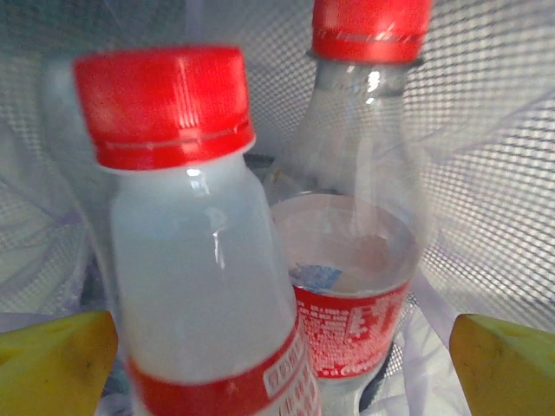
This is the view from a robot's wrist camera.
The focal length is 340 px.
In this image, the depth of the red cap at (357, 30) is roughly 85 millimetres.
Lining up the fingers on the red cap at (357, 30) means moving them 18 millimetres to the right and 74 millimetres up.
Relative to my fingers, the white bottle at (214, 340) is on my left.
